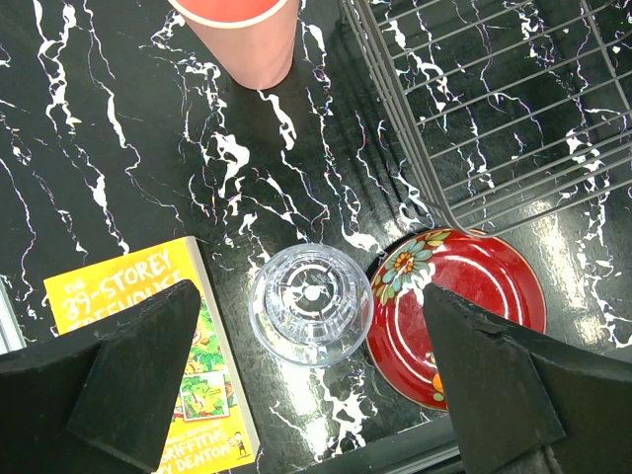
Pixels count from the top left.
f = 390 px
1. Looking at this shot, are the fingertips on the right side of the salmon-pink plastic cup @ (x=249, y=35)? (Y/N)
Y.
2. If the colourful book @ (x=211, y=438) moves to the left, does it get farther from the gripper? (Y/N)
Y.
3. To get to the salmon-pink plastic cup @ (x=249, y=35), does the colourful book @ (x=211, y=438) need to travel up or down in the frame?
Up.
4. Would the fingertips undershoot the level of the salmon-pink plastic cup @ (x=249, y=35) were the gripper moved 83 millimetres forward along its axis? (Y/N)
Y.
